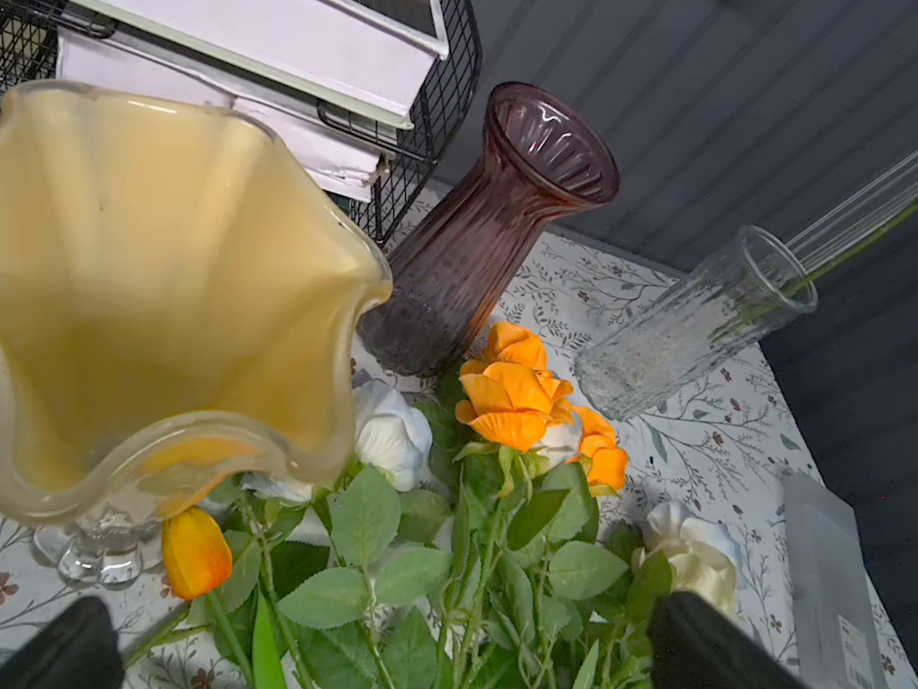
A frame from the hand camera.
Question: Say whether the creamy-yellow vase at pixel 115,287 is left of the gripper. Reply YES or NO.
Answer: YES

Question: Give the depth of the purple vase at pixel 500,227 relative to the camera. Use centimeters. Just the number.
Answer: 37.1

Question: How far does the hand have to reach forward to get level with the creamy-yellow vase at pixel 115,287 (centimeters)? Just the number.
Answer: 15.0

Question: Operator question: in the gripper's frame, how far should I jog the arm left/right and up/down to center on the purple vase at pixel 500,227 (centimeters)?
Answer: right by 7.9, down by 3.8

